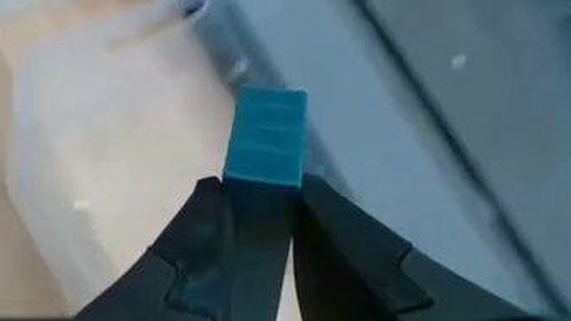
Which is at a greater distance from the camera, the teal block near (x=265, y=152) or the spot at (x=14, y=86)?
the spot at (x=14, y=86)

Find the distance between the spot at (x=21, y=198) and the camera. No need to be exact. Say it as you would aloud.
two hundred sixteen millimetres

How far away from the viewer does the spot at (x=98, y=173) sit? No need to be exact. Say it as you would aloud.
two hundred thirty-eight millimetres

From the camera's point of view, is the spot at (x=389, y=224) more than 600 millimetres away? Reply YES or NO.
NO

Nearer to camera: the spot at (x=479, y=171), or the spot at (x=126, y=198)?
the spot at (x=126, y=198)

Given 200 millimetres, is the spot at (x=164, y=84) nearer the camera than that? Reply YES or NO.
NO

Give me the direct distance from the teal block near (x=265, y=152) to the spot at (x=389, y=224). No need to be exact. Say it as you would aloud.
one hundred ninety-nine millimetres

